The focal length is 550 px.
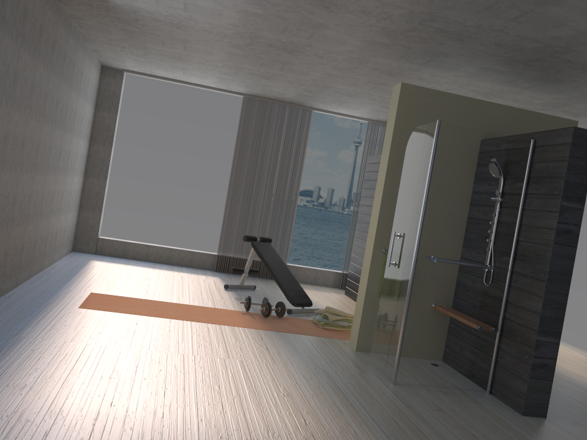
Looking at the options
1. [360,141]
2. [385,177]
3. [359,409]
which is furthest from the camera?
[360,141]

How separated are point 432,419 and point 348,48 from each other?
3.29m

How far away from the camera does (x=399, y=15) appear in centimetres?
409

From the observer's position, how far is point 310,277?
29.2ft

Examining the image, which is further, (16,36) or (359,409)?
(16,36)

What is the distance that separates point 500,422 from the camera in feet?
12.7

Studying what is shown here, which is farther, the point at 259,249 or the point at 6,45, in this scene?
the point at 259,249

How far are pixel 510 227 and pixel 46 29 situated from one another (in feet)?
14.3

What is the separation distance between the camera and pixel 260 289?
7657 millimetres

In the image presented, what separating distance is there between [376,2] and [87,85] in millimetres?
4659

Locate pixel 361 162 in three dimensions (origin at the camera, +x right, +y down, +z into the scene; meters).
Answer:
(1.10, -0.93, 8.85)

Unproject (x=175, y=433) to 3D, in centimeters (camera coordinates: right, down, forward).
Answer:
(-61, 109, 284)

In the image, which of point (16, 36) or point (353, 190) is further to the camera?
point (353, 190)

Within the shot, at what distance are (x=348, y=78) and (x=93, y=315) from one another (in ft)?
12.2

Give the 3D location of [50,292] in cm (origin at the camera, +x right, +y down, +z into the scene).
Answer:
(-238, 71, 540)

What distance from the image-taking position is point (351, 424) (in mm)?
3365

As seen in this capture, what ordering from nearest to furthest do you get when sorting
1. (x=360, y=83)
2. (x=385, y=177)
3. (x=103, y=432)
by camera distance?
1. (x=103, y=432)
2. (x=385, y=177)
3. (x=360, y=83)

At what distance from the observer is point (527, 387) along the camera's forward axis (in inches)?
160

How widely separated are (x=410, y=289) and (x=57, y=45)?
4.09 m

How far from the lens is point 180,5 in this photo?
4700 mm

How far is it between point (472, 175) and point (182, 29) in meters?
3.13

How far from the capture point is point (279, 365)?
4.29 meters

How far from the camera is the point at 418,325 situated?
432 centimetres
